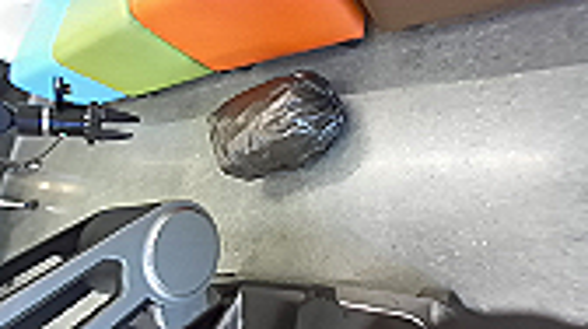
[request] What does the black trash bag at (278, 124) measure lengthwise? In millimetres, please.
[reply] 349 mm.
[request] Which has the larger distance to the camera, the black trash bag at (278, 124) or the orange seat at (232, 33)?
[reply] The orange seat is more distant.
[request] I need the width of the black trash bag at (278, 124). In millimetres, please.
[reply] That'd be about 225 mm.
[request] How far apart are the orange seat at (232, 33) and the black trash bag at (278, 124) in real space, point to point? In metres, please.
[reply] Somewhere around 0.340 m.
